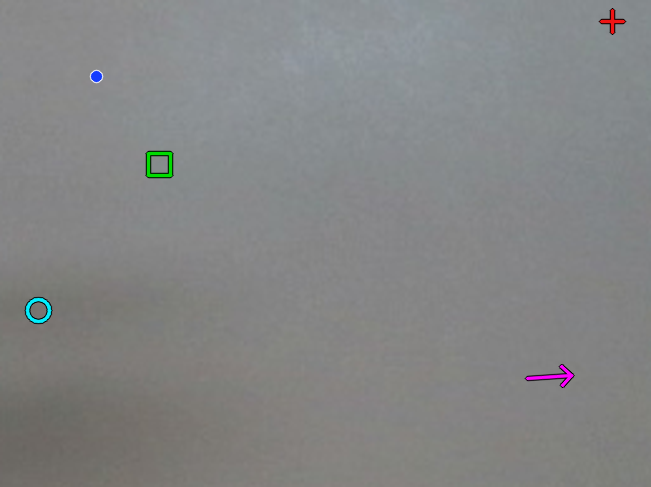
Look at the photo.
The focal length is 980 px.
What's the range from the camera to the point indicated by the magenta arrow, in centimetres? Around 64.4 cm
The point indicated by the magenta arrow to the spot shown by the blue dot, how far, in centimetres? Around 35.0 cm
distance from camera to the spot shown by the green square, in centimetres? Around 59.2 cm
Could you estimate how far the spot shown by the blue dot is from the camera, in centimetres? Around 58.0 cm
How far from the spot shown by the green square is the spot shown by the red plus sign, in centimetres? Around 29.0 cm
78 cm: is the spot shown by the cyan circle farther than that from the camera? No
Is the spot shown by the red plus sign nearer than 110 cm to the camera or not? Yes
